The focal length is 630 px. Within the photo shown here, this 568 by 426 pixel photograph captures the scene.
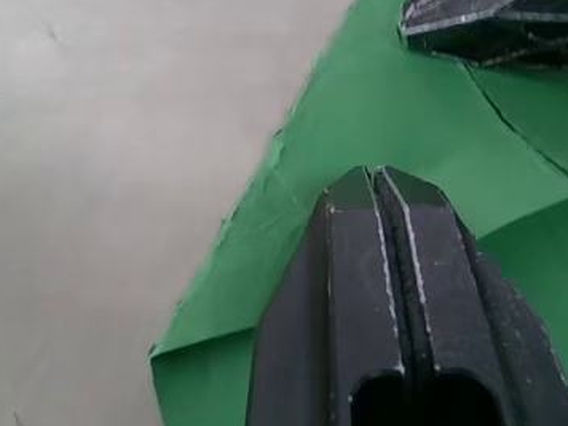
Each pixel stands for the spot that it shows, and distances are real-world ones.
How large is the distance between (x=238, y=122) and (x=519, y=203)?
0.173ft

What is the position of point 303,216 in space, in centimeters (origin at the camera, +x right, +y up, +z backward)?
(0.3, 0.0, -9.6)

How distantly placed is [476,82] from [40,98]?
8.1 cm

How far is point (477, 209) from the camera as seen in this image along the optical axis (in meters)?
0.11

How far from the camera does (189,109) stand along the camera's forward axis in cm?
11.6

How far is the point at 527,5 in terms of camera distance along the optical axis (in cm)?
10.7

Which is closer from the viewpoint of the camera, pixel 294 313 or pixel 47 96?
pixel 294 313

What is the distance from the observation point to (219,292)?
9.4cm

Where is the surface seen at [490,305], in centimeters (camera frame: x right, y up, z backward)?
(2.2, -1.0, -6.6)

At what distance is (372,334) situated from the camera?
63mm

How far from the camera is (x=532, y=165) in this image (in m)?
0.11

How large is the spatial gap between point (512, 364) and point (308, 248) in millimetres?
25

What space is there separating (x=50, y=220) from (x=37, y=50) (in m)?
0.04

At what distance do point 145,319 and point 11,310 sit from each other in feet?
0.07

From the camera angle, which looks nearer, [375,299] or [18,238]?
[375,299]

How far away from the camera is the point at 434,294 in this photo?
2.61 inches

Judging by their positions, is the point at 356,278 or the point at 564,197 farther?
the point at 564,197

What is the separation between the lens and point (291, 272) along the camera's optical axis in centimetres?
7.0

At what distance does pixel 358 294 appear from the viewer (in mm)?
66

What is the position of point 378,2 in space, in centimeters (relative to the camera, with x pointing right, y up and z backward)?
(2.1, 4.6, -13.2)

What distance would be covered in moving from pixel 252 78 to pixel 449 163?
4.1 cm
